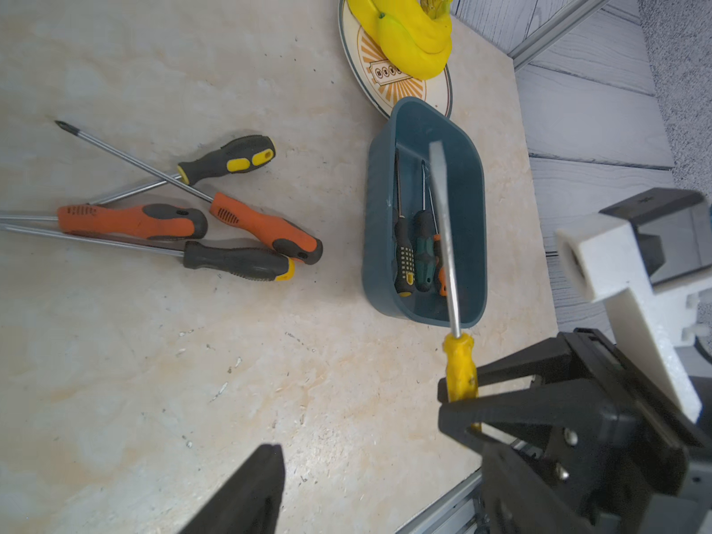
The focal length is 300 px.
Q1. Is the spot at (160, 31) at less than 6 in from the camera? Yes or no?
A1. no

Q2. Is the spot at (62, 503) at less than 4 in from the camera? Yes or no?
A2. no

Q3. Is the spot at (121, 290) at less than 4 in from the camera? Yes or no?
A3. no

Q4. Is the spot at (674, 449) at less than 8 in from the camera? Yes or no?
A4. yes

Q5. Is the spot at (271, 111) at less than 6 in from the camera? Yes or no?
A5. no

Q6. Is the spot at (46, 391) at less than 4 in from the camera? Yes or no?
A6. no

